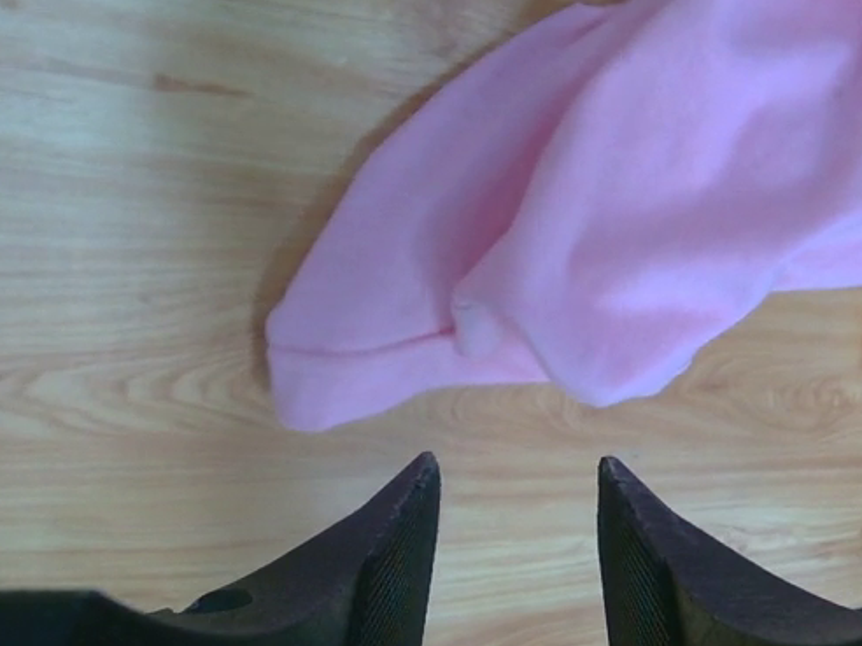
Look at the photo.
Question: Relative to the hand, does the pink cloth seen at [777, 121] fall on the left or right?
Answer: right

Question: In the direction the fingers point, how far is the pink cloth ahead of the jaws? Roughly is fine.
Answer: ~8 centimetres

